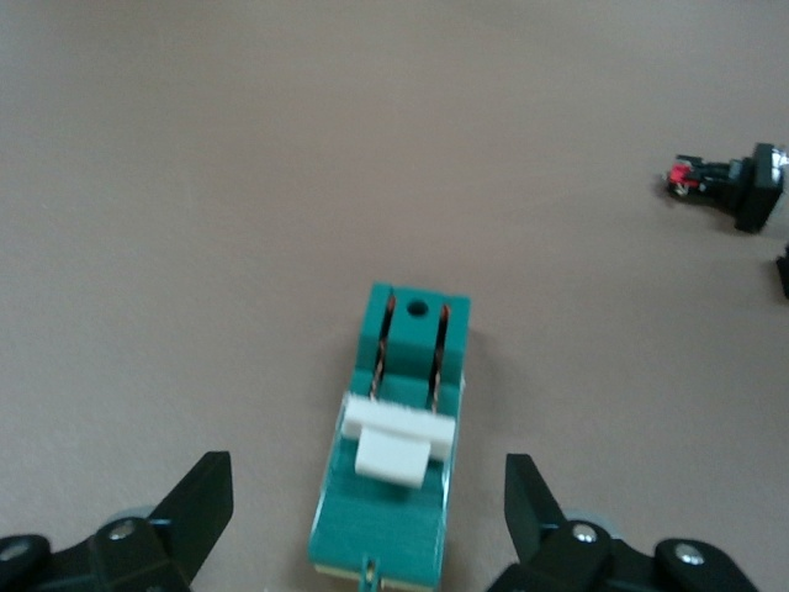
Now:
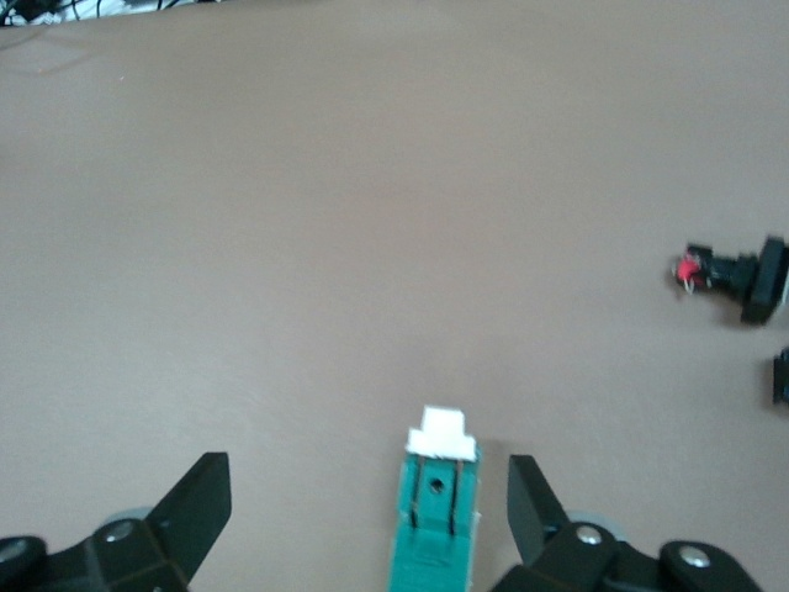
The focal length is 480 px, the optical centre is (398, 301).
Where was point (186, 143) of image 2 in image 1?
[130, 37]
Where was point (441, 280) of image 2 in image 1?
[415, 170]
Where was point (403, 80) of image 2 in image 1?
[381, 27]
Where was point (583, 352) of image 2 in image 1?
[576, 242]
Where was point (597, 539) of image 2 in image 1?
on the gripper
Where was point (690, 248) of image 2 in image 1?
[680, 157]
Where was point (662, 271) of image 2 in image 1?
[652, 182]
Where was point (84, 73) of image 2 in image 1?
out of view
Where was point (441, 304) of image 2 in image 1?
[414, 189]
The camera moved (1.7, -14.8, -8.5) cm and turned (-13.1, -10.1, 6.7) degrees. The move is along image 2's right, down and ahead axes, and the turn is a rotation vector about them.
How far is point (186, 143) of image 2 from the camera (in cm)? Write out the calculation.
In image 1: (130, 37)
Lens distortion: small
Corrected for the turn = (130, 37) rotated by (13.1, 10.1, -6.7) degrees = (164, -62)
Shift in y = -62 - 143 = -205 px
Pixels from centre = -62 - 301 = -363 px
Depth = (focal length · move down - pixels from centre · move ahead) / shift = (480 · (-14.8) - (-363) · (-8.5)) / (-205) = (-7104 - 3085.5) / (-205) = -10189.5 / (-205) = 49.7 cm
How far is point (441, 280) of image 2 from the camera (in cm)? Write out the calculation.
In image 1: (415, 170)
Lens distortion: small
Corrected for the turn = (415, 170) rotated by (13.1, 10.1, -6.7) degrees = (483, 31)
Shift in y = 31 - 280 = -249 px
Pixels from centre = 31 - 301 = -270 px
Depth = (focal length · move down - pixels from centre · move ahead) / shift = (480 · (-14.8) - (-270) · (-8.5)) / (-249) = (-7104 - 2295) / (-249) = -9399 / (-249) = 37.7 cm
